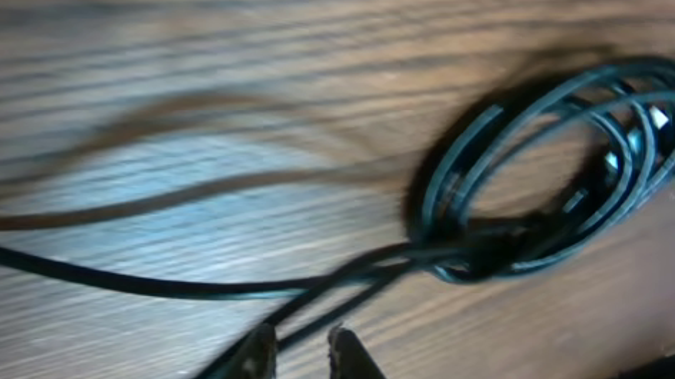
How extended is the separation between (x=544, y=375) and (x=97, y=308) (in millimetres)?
321

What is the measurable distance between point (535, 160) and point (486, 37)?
6.7cm

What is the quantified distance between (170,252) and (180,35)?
0.236 ft

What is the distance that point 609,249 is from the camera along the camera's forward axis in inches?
10.41

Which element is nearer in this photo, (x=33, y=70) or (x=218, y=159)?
(x=33, y=70)

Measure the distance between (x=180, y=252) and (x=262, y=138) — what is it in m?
0.049

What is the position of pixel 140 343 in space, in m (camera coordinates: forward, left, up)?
(0.170, 0.074, -0.058)

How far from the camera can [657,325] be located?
0.374 m

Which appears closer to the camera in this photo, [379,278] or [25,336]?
[25,336]

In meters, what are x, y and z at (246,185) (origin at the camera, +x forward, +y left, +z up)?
(0.144, 0.029, 0.001)

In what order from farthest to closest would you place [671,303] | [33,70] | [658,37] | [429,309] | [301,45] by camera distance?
[671,303] → [429,309] → [658,37] → [301,45] → [33,70]

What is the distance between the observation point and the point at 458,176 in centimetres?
17.4

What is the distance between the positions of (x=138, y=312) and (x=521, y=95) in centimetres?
15.5

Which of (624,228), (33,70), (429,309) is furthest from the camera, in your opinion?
(624,228)

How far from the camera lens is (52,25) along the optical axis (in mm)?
98

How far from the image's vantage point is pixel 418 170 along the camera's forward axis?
169 millimetres

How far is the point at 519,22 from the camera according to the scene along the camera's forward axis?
5.76 inches

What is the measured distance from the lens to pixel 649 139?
0.637 ft

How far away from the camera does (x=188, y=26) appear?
109 mm

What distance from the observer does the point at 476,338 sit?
0.272m

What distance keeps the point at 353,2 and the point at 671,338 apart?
17.10 inches

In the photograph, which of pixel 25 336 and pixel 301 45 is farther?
pixel 25 336

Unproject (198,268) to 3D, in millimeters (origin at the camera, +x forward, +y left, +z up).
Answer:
(158, 48, -27)
